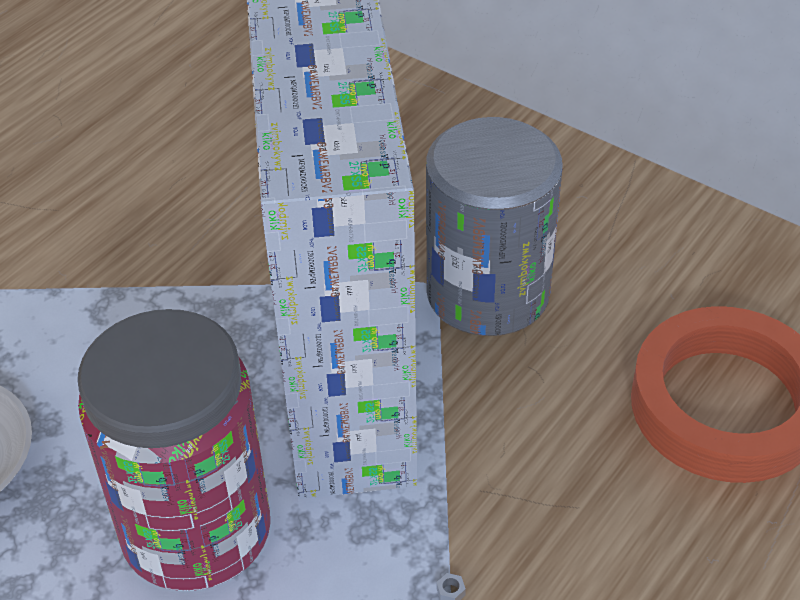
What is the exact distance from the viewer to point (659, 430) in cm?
71.3

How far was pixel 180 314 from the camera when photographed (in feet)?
2.020

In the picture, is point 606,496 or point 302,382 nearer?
point 302,382

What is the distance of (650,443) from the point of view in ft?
2.387

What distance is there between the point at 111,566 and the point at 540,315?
28.3cm

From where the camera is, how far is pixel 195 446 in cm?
58.6

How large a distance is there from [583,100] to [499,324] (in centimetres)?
118.2

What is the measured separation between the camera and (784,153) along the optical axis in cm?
181.1

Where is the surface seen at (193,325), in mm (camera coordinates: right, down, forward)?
(-95, 12, 611)

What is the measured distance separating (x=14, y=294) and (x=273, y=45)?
0.929 ft

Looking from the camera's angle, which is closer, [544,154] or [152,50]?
[544,154]

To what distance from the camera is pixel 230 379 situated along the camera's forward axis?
1.934ft

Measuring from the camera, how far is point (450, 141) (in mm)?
731

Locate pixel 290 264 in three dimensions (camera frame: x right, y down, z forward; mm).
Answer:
(-47, -15, 575)

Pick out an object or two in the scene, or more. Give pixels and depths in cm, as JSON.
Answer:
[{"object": "nut", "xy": [450, 581], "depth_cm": 66.7}, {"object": "can", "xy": [491, 224], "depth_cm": 70.9}]

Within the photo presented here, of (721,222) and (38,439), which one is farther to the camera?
(721,222)

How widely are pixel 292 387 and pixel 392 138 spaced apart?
5.38 inches

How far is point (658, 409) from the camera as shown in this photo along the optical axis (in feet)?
2.341
